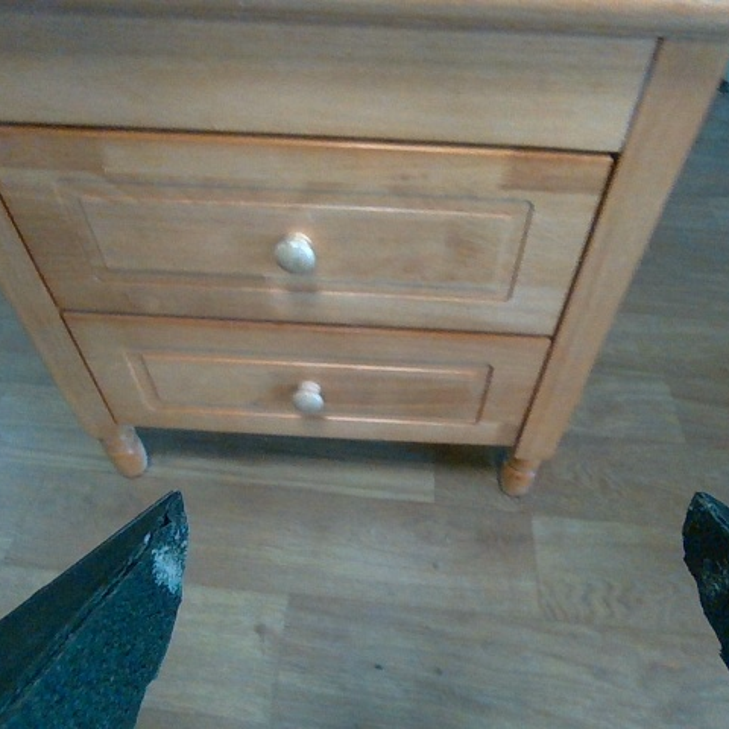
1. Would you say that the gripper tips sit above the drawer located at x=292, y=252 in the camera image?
No.
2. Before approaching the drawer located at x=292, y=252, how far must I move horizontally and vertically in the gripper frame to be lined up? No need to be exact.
Left by 6 cm, down by 6 cm.
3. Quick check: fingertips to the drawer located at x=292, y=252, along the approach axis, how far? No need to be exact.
29 cm.
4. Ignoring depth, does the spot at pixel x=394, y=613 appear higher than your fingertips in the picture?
No.
